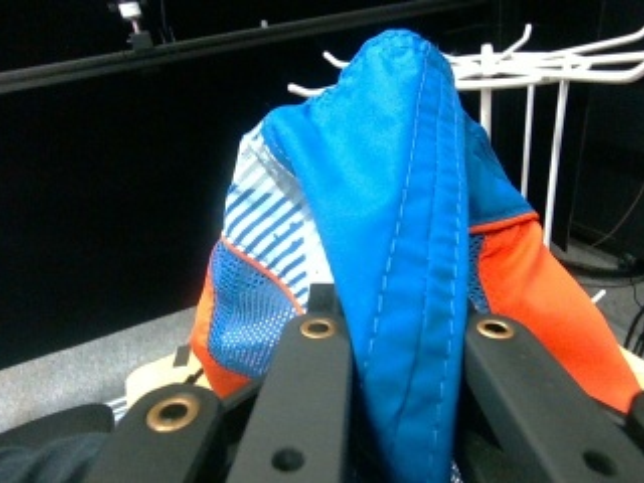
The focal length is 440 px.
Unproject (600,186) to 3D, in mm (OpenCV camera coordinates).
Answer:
(1080, -214, 1648)

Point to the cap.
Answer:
(405,202)

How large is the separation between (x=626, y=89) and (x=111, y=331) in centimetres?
198.8

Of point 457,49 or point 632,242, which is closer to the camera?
point 457,49

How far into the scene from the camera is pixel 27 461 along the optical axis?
45.1 cm

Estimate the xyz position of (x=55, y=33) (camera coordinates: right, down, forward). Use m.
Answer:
(-0.621, -0.486, 1.034)

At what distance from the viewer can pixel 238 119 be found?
1.35m

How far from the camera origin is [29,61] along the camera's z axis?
103.8 cm

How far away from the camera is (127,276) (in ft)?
4.88

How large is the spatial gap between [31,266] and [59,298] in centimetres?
14.7

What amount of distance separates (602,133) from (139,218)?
164.8cm

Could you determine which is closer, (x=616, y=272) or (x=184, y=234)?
(x=184, y=234)

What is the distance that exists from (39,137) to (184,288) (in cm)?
66.2

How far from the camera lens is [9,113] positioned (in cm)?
112.1

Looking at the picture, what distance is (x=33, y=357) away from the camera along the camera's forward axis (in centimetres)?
151.7

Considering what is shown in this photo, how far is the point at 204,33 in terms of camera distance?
112.9 cm

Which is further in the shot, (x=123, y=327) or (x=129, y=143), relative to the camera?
(x=123, y=327)

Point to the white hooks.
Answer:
[606, 61]

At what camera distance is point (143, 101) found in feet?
4.01
